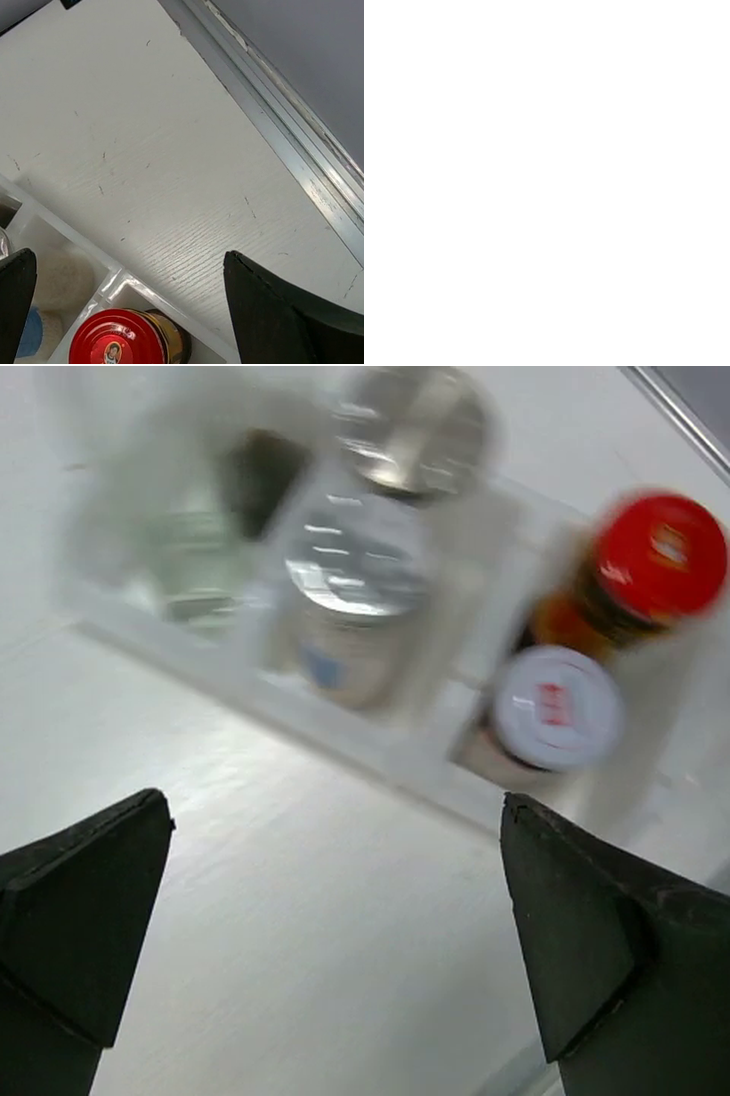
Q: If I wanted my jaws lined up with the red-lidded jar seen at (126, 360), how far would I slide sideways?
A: 0.5 cm to the left
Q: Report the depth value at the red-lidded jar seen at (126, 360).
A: 22.1 cm
